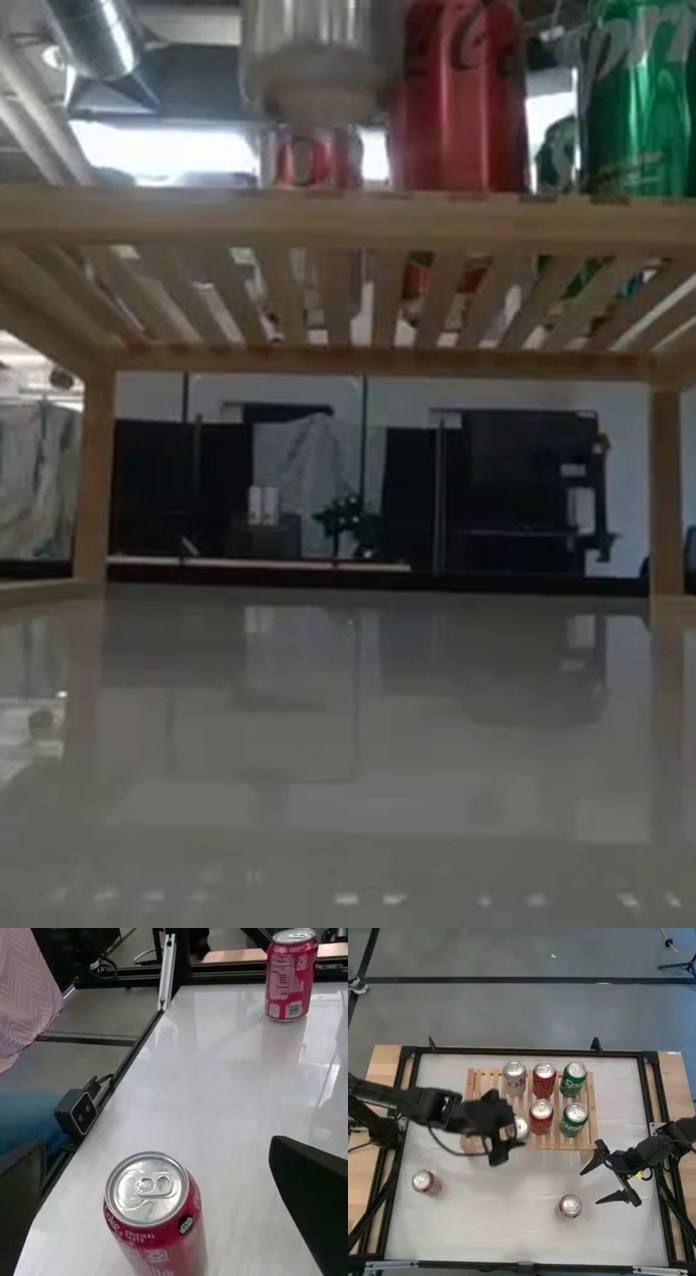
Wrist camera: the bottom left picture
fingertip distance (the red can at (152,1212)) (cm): 9.1
